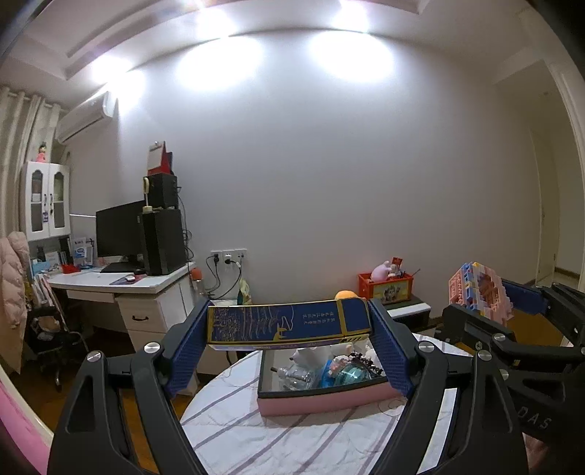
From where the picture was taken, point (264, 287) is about 58.3 inches away.
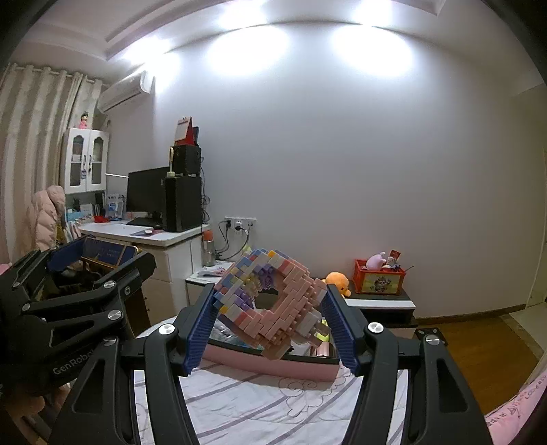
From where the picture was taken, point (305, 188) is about 54.8 inches away.
